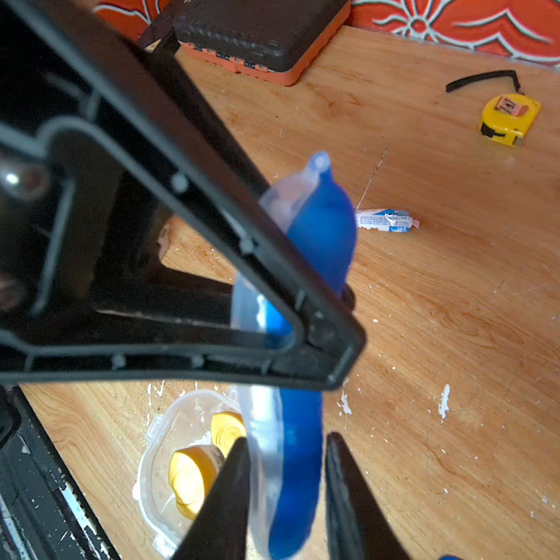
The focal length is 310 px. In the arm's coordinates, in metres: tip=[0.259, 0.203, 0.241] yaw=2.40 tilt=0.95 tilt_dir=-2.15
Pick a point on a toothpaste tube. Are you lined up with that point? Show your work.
Toothpaste tube: pixel (388, 220)
Going straight down, the gripper lands at: (291, 451)
Gap right in the picture ≈ 0.065 m
Gap up in the picture ≈ 0.214 m
Picture right, in the arm's axes = (cos(yaw), sin(yaw)) = (cos(2.40), sin(2.40)) = (-0.737, 0.675)
Picture up, in the arm's axes = (-sin(yaw), cos(yaw)) = (-0.675, -0.737)
Move = gap right × picture right + gap up × picture up = 0.065 × (-0.737, 0.675) + 0.214 × (-0.675, -0.737) = (-0.192, -0.114) m
New position = tip + move = (0.259, 0.203) + (-0.192, -0.114) = (0.067, 0.089) m
Length of the move = √((-0.192)² + (-0.114)²) = 0.223 m
Lined up (within 0.02 m)? 0.223 ≥ 0.02, so no
